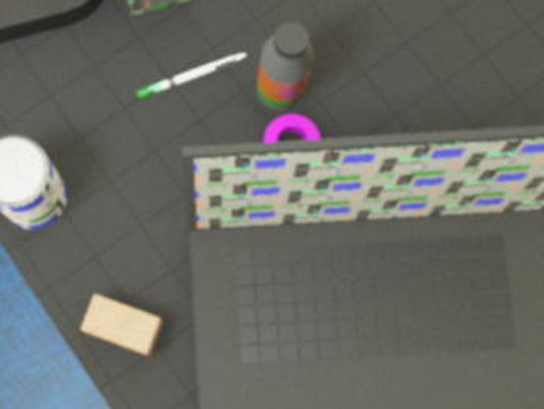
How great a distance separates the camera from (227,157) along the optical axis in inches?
30.50

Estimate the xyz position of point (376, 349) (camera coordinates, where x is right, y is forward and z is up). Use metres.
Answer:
(0.100, 0.957, -0.140)

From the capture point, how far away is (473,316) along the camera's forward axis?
0.969 m

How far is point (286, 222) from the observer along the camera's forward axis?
965 mm

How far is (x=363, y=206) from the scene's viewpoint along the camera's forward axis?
933 mm

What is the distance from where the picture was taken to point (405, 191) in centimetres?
89.6

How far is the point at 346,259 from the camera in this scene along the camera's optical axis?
0.971 m

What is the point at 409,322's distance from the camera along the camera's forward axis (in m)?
0.963

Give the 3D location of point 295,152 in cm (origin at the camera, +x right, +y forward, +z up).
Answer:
(1.8, 77.8, 4.1)

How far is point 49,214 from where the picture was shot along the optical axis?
0.937m

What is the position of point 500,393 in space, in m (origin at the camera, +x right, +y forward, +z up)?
(0.216, 0.956, -0.181)

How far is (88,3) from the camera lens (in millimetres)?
992
